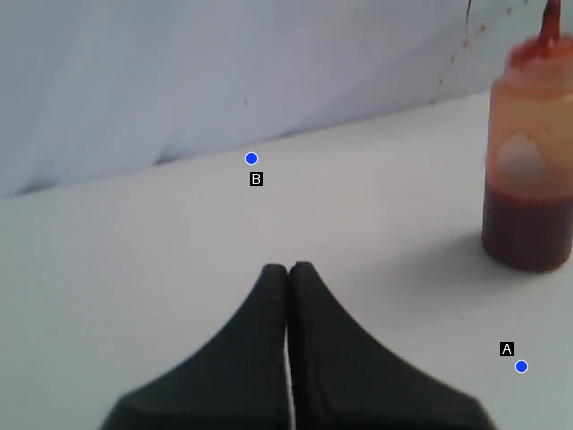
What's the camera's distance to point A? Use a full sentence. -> Point A appears at a camera distance of 296 mm.
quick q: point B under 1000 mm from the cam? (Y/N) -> Y.
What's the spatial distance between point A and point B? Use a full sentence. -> Point B lies at a distance from point A of about 416 mm.
